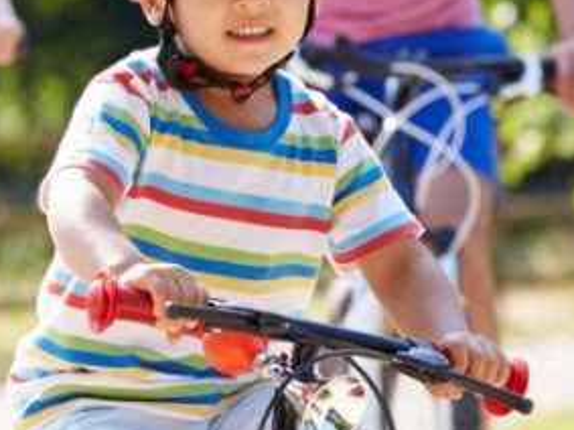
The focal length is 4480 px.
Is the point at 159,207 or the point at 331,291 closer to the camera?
the point at 159,207

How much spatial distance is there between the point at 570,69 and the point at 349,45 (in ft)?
1.87

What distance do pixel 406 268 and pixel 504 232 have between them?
1068 inches

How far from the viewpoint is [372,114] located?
9065 millimetres

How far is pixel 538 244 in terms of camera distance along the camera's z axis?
118ft

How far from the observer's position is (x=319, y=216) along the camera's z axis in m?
6.12

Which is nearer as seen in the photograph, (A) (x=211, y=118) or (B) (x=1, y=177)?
(A) (x=211, y=118)

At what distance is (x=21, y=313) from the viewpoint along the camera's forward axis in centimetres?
2847

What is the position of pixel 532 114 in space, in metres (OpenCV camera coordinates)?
(1.15, -0.47, 21.13)

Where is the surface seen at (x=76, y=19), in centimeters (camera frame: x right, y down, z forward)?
(-260, -241, 5518)

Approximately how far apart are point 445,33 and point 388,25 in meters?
0.12

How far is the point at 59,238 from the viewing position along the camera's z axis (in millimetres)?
5602

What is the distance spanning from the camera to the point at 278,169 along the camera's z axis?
239 inches

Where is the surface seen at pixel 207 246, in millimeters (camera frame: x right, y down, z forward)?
(-106, 42, 6009)

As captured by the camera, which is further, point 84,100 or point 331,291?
point 331,291

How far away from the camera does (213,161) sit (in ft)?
19.7

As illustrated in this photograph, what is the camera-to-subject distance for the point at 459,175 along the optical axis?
8840 millimetres

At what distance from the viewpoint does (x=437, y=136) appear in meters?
8.84

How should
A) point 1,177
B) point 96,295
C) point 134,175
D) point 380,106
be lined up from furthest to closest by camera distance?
point 1,177
point 380,106
point 134,175
point 96,295

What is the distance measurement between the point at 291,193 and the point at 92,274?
2.25 feet

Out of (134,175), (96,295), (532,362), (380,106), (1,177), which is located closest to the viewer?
(96,295)

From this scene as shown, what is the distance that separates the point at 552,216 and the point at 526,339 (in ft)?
21.3

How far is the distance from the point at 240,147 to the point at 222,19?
0.24 metres
